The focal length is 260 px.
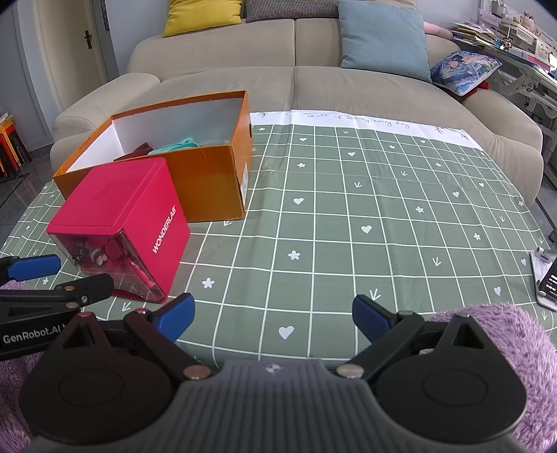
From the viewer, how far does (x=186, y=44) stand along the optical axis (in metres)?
1.020

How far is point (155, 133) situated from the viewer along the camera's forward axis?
0.449 metres

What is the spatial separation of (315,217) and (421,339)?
26.7cm

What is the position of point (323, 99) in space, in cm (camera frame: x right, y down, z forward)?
(13.8, -38.9, 66.8)

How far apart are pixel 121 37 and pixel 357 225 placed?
184.5 centimetres

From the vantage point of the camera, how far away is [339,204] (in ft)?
1.178

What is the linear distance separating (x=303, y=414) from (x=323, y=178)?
382mm

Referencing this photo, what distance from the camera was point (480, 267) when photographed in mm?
269

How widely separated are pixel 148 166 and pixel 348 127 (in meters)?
0.446

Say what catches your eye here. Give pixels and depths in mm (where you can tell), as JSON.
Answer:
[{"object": "pink lid", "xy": [118, 199], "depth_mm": 212}, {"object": "open orange cardboard box", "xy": [209, 181], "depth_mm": 298}, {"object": "stand", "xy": [539, 266]}]

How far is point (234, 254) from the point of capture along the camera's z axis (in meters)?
0.308

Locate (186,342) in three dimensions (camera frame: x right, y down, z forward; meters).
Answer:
(-0.088, 0.106, 0.235)

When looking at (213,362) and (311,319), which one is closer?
(213,362)

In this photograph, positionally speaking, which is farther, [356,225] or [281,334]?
[356,225]

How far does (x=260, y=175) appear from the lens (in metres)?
0.414

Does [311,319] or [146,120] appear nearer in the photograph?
[311,319]

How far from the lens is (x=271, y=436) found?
40 millimetres

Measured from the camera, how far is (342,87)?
723 mm
